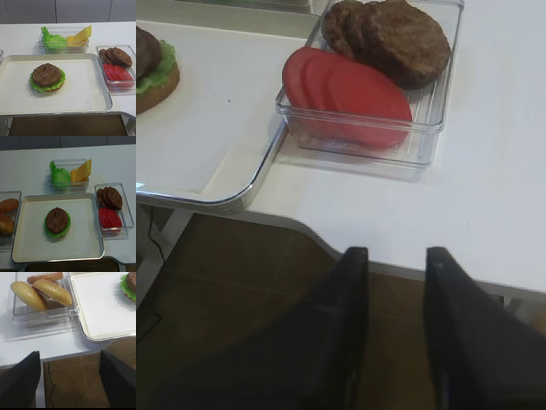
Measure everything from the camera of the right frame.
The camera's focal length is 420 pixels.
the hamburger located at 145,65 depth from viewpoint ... 37.5 cm.
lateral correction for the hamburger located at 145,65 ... Left: 22.3 cm.
